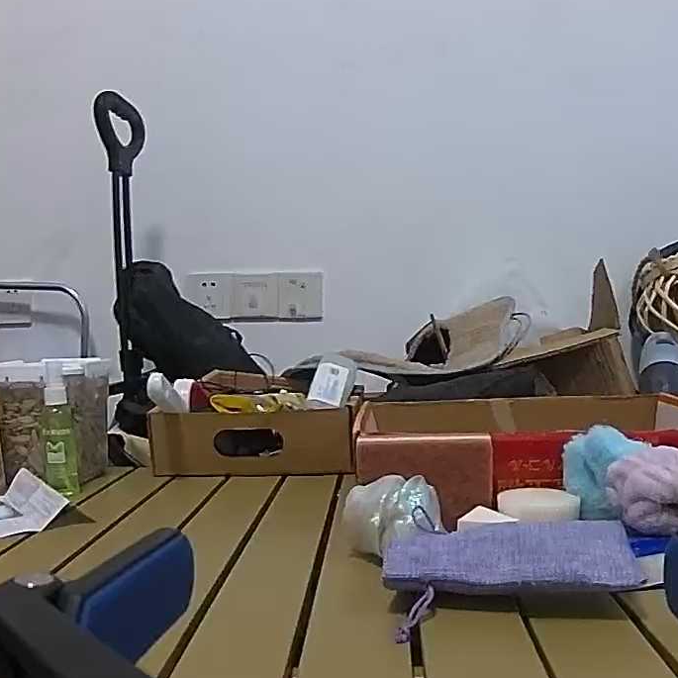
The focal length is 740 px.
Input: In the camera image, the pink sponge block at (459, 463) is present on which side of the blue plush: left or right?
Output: left
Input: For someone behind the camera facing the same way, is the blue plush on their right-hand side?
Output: yes
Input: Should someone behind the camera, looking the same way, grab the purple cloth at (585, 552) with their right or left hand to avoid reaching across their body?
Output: right
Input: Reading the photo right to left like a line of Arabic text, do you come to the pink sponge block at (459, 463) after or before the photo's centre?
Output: before
